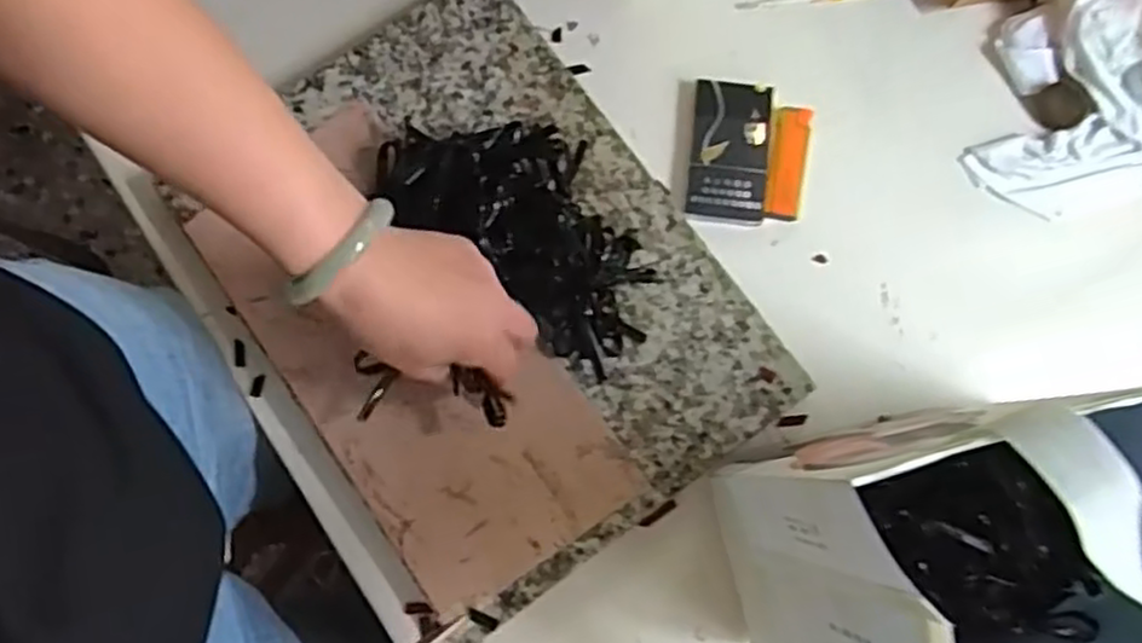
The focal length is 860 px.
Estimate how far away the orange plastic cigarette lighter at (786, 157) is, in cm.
59.8
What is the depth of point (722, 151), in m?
0.593
